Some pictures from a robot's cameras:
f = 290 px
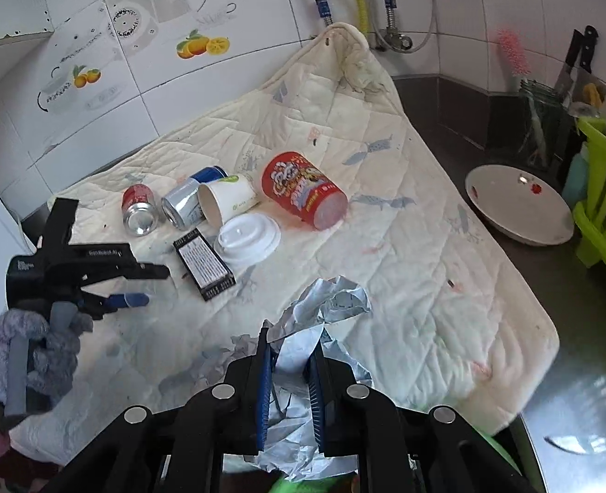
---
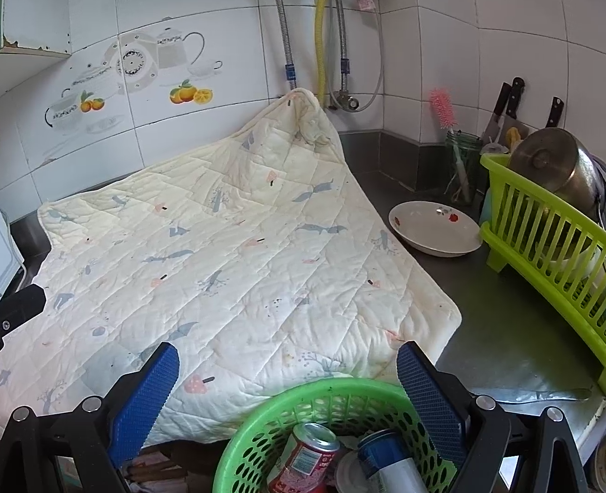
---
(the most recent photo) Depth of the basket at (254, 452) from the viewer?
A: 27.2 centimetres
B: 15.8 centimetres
A

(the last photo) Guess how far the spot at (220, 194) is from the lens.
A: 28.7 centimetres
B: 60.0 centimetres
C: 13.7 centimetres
B

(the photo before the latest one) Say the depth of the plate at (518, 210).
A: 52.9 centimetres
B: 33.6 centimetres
B

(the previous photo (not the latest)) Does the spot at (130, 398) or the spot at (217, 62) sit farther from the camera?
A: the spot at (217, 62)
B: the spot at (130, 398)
A

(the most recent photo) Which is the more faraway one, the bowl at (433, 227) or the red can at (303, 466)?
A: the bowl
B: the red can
A

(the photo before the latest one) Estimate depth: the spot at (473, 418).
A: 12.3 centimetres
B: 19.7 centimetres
B

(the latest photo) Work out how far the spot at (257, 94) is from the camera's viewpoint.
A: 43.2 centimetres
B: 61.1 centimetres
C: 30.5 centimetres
B

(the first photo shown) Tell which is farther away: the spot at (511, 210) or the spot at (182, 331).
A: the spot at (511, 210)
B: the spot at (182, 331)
A

